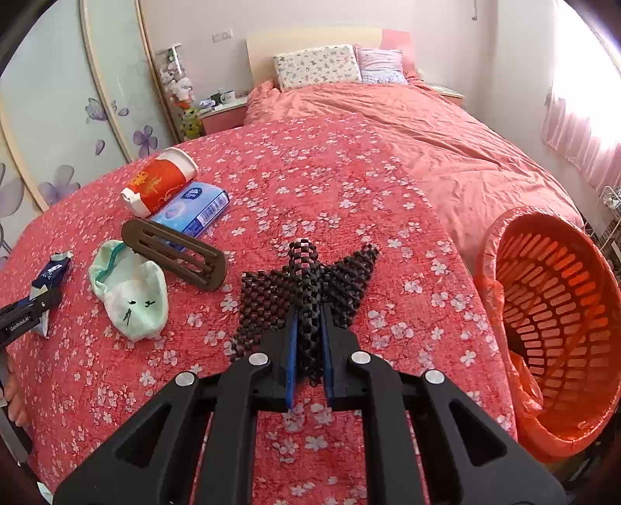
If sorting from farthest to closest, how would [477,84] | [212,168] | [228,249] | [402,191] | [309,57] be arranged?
[477,84] → [309,57] → [212,168] → [402,191] → [228,249]

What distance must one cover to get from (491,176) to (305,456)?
2.950 ft

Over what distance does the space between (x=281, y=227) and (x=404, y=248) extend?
9.4 cm

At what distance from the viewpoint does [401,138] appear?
839 mm

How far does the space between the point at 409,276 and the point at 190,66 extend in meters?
2.359

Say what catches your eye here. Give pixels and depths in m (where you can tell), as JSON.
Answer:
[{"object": "blue tissue pack", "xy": [194, 210], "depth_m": 0.187}, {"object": "pale green sock", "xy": [132, 295], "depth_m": 0.136}, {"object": "orange-and-white paper cup", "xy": [159, 183], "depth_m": 0.210}, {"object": "brown slotted hair clip", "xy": [174, 253], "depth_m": 0.156}, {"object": "orange basket", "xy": [558, 311]}]

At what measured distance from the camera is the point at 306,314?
11.5 cm

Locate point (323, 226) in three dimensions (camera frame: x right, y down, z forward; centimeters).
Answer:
(1.1, -2.1, 18.2)

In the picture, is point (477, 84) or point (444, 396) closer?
point (444, 396)

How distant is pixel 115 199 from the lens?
27.4 centimetres

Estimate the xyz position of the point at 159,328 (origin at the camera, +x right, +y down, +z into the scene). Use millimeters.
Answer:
(-94, 47, 123)

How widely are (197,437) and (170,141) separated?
2412mm

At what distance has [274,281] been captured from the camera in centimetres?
14.4

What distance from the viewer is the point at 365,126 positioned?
310mm

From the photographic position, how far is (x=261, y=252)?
171 millimetres

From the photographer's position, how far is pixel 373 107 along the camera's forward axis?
44.60 inches

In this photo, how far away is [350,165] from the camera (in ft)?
0.782

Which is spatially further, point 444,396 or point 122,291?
point 122,291
